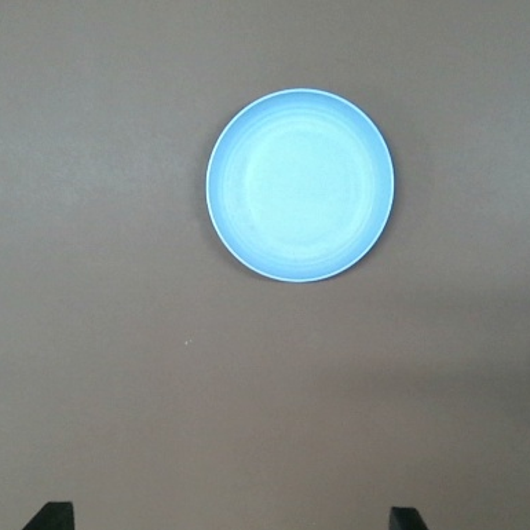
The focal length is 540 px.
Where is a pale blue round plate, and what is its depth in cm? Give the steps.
Position in the image: (299, 172)
Endpoints: (300, 90), (300, 281)
Apparent size = 281 - 90 = 191 px
True size ≈ 19.9 cm
Distance from the camera = focal length · true size / apparent size = 540 · 19.9 / 191 = 56.3 cm
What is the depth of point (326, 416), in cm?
64.4
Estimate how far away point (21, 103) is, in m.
0.584
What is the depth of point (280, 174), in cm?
58.1
